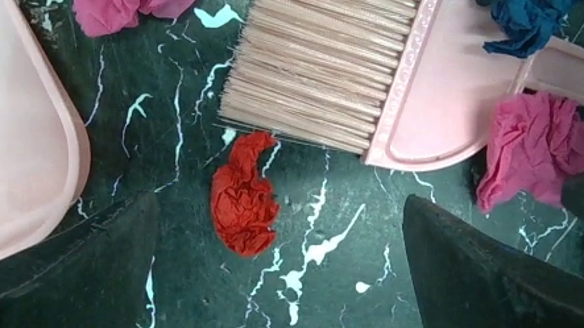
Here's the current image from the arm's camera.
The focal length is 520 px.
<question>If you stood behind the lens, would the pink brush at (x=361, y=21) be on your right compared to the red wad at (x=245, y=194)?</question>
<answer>yes</answer>
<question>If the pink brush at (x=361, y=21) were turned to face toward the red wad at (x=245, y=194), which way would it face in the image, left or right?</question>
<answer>left</answer>
